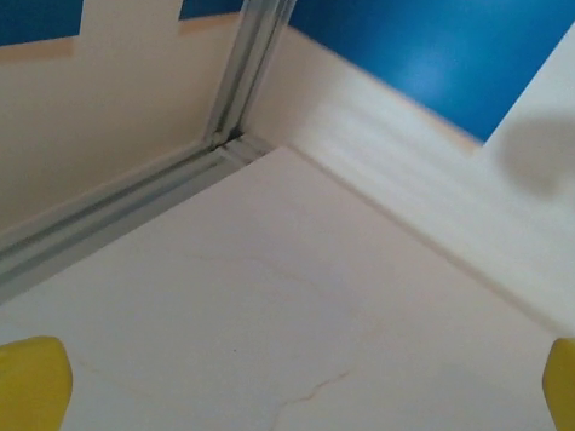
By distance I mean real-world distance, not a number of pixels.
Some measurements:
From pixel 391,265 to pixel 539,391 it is 172 millimeters.
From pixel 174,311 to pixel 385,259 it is 231 millimeters.
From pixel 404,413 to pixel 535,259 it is 244 millimeters.
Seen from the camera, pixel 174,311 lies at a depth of 357 millimeters.
